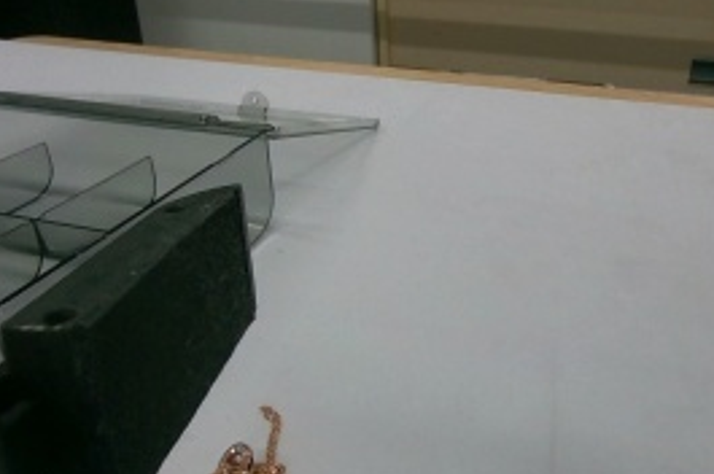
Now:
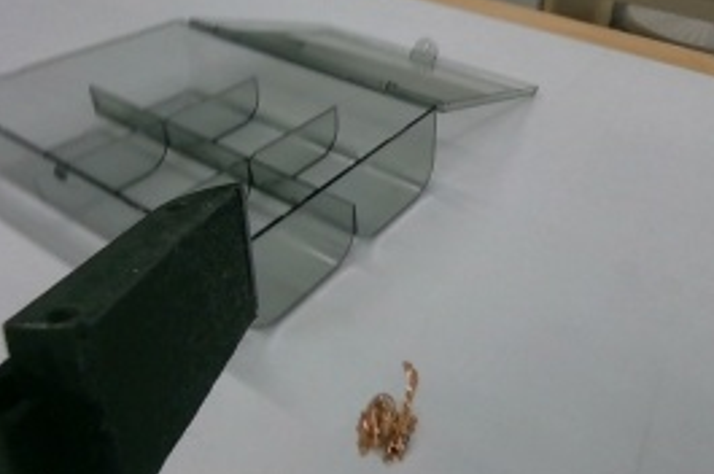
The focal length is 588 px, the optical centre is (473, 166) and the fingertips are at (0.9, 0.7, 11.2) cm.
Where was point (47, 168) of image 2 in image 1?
out of view
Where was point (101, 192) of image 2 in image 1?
out of view
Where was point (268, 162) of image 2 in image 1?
[66, 221]
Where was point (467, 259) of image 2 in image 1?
[326, 286]
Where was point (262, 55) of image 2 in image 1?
[46, 114]
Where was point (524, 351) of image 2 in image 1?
[404, 362]
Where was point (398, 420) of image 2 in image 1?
[260, 472]
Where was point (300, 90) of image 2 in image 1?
[103, 149]
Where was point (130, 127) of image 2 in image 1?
out of view
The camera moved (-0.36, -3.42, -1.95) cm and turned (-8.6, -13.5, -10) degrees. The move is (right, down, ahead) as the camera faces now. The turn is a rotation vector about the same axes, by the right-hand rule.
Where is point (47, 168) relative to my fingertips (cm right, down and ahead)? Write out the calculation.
In image 1: out of view, so can't triangulate
Depth ≈ 22.5 cm
Right of the camera ≈ -16.5 cm
Down from the camera ≈ 0.1 cm
Offset = (right, down, depth) - fingertips = (-16.5, 0.1, 22.5) - (0.9, 0.7, 11.2) = (-17.4, -0.6, 11.3) cm
Would the fingertips close on that exact spot? no
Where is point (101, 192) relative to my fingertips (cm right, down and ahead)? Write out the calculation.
In image 1: out of view, so can't triangulate
Depth ≈ 20.7 cm
Right of the camera = (x - centre x) × depth / focal length = (101 - 473) × 20.7 / 588 = -13.1 cm
Down from the camera = (y - centre y) × depth / focal length = (192 - 166) × 20.7 / 588 = 0.9 cm
Offset = (right, down, depth) - fingertips = (-13.1, 0.9, 20.7) - (0.9, 0.7, 11.2) = (-14.0, 0.2, 9.5) cm
Would the fingertips close on that exact spot? no
